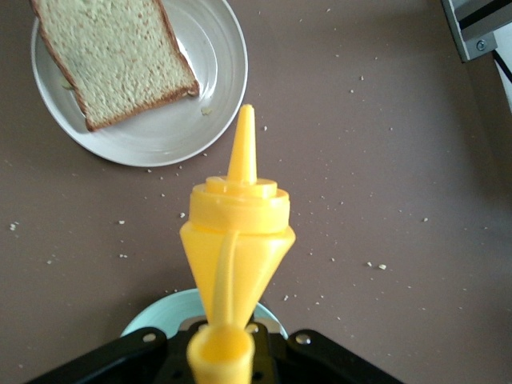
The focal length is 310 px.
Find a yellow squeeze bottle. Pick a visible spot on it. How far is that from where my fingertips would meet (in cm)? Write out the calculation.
Where the fingertips would meet: at (237, 306), depth ≈ 16.4 cm
Yellow squeeze bottle: at (237, 235), depth ≈ 10.9 cm
Forward = object depth - fingertip depth = 10.9 - 16.4 = -5.5 cm
Right of the fingertips ≈ 0.3 cm
Down from the fingertips ≈ -4.5 cm
Straight-line distance = √(forward² + right² + down²) = √((-5.5)² + 0.3² + (-4.5)²) = 7.1 cm
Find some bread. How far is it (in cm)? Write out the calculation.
Position in the image: (114, 48)
Opposite edges: (62, 71), (169, 22)
Size in the image = √((169 - 62)² + (71 - 22)²) = 118 px
Real size ≈ 10.7 cm
Distance from the camera = focal length · real size / size in the image = 310 · 10.7 / 118 = 28.1 cm
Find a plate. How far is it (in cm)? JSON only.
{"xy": [166, 135], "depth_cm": 32.1}
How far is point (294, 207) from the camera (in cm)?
35.3
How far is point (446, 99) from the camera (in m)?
0.36
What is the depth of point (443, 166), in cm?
37.3
